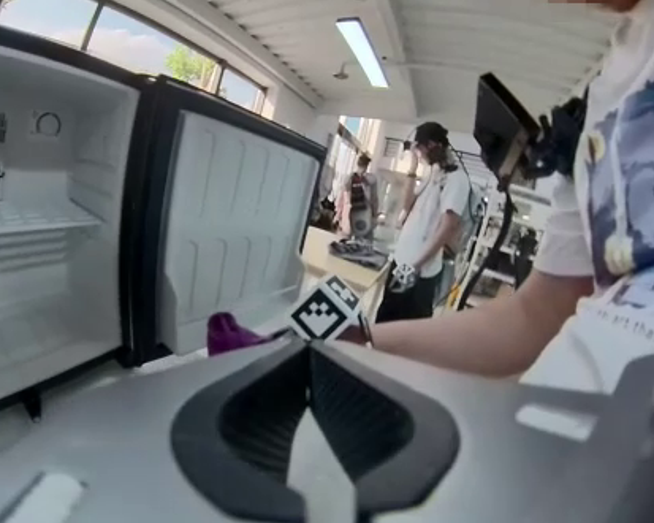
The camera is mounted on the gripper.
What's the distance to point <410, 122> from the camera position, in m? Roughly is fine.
3.37 metres
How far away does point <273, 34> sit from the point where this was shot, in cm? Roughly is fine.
199 centimetres
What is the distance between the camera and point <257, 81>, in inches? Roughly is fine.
113 inches
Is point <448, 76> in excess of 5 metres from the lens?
no
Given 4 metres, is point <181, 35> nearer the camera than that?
yes
